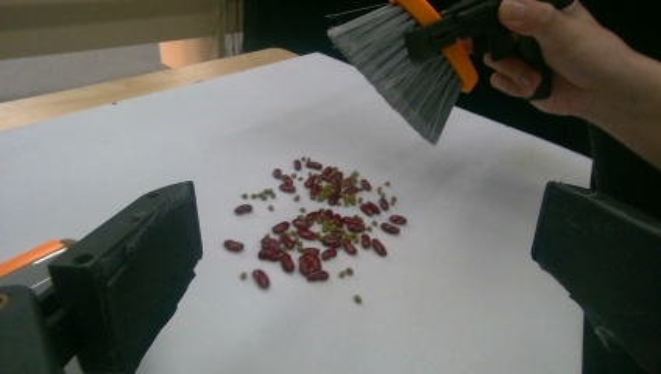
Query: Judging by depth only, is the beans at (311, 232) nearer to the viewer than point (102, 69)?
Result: Yes
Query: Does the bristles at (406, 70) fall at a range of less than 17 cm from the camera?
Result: No
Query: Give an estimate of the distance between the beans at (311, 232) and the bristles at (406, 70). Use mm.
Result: ~160 mm
